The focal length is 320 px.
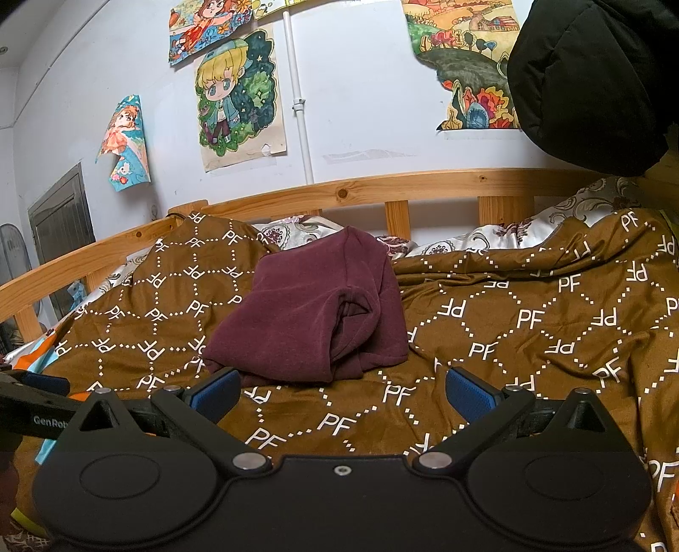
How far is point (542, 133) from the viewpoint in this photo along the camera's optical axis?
0.318 metres

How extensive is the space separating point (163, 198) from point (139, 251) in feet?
1.013

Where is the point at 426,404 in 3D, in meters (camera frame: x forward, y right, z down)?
(0.283, 0.079, 0.107)

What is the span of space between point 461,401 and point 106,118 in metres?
1.336

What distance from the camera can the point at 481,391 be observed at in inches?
3.90

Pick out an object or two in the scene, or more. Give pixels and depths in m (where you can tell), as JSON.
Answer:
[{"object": "wall", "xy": [357, 88], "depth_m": 0.598}, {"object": "black padded jacket", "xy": [594, 77]}]

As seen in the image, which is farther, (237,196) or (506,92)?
(237,196)

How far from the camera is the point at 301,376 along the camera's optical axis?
31.3 cm

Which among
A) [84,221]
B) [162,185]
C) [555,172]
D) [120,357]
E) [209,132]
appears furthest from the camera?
[84,221]

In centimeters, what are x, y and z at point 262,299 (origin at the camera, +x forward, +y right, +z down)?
(39.9, -10.4, 0.7)

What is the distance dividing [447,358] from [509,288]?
0.422 ft

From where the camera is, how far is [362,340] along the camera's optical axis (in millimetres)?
329

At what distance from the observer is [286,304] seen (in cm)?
38.5

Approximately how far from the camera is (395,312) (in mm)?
365

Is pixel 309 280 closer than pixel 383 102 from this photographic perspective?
Yes

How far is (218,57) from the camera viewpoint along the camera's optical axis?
2.063 feet

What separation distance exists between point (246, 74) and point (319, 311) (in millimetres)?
688

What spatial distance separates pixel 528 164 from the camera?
55.8 centimetres
